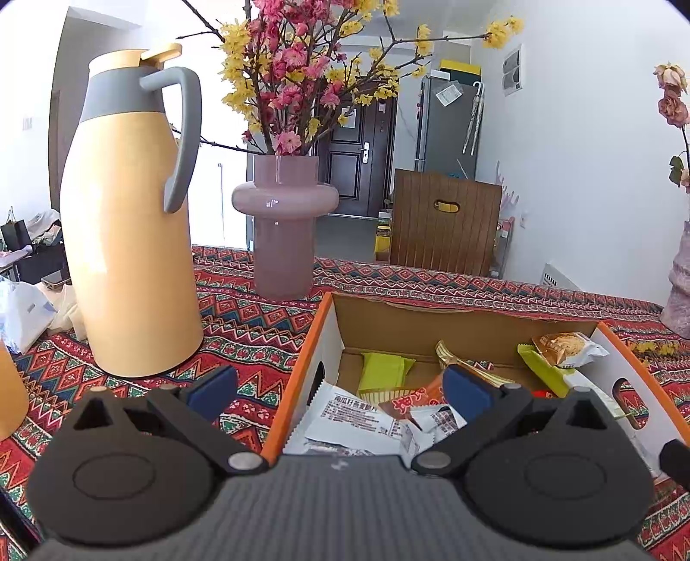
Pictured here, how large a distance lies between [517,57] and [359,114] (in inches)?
116.41

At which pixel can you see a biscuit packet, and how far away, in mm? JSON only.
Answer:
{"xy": [565, 350], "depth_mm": 257}

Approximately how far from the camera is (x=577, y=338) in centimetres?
26.8

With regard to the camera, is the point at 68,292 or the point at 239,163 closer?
the point at 68,292

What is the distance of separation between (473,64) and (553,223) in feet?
8.004

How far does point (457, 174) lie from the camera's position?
2.729m

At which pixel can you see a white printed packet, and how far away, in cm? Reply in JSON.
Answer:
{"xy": [354, 421], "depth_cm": 17.3}

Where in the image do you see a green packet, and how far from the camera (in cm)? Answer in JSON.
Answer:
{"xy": [382, 371], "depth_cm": 28.2}

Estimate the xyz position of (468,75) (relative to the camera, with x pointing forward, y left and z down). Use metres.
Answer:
(2.396, -1.203, -2.006)

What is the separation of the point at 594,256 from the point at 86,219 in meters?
1.422

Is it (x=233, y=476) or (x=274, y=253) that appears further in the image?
(x=274, y=253)

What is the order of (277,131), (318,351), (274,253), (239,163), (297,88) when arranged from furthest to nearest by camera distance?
(239,163)
(274,253)
(277,131)
(297,88)
(318,351)

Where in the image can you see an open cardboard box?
(328, 345)

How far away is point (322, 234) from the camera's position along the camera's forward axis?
366.5 centimetres

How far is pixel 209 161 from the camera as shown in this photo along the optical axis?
97.45 inches

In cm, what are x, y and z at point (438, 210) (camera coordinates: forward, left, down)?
(107.4, -34.1, -27.2)

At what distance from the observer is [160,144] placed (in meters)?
0.225

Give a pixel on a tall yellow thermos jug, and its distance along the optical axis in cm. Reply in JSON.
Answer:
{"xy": [130, 242], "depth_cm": 22.4}

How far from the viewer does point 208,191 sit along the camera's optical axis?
8.433 feet

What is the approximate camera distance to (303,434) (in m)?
0.159

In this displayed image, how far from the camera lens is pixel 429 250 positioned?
1113mm

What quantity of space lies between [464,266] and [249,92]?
0.980 metres
